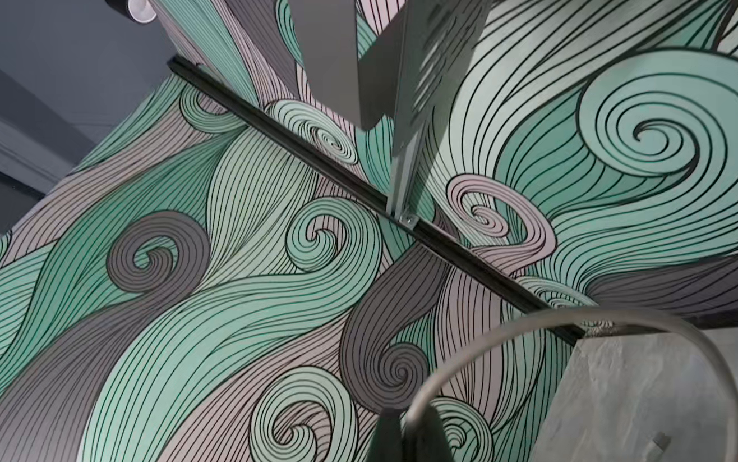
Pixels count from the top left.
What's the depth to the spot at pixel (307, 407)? 66.9 centimetres
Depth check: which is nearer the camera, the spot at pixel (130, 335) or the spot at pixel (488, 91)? The spot at pixel (488, 91)
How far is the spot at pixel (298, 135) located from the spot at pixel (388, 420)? 74.0 centimetres
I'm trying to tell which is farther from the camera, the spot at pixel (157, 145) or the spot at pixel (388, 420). The spot at pixel (157, 145)
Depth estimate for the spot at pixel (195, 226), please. 76.1 centimetres
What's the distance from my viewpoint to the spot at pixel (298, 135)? 78.0 centimetres
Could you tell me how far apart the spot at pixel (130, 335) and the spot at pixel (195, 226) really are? 20.3 centimetres
